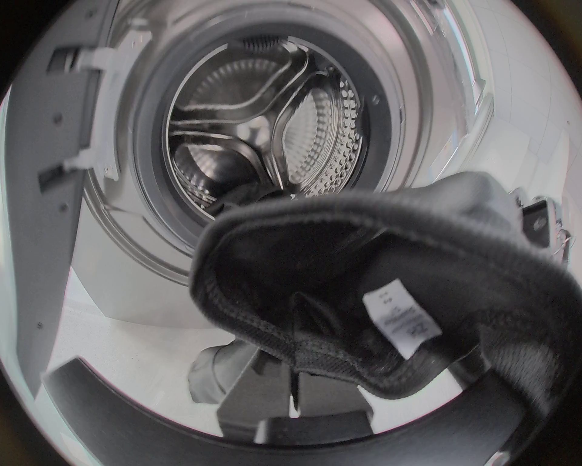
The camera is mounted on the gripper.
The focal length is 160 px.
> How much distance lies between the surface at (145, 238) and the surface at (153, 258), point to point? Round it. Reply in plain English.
~3 cm
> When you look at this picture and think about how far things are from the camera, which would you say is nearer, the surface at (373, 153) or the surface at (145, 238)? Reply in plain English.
Going with the surface at (145, 238).
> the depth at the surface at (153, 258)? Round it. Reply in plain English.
Estimated at 17 cm.
